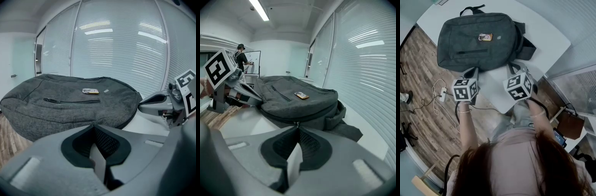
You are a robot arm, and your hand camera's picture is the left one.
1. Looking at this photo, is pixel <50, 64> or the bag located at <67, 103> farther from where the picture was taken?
pixel <50, 64>
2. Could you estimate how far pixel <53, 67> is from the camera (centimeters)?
about 82.6 centimeters
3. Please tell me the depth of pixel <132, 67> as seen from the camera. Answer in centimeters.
about 47.3 centimeters
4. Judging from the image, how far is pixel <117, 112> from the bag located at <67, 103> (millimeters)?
about 129 millimeters
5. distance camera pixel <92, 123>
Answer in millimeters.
about 108 millimeters
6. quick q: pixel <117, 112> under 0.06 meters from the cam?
nope
